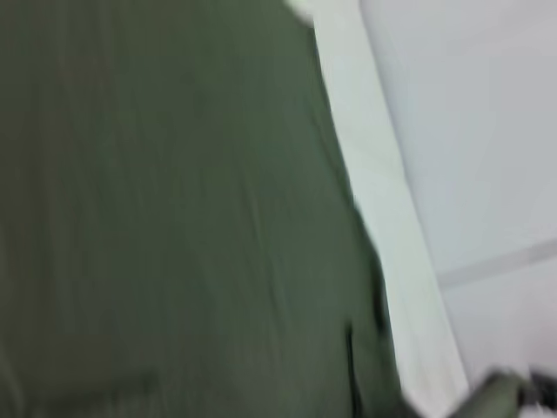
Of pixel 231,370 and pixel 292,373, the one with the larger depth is pixel 292,373.
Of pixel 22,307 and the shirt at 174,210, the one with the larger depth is the shirt at 174,210.
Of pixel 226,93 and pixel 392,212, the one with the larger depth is pixel 392,212.
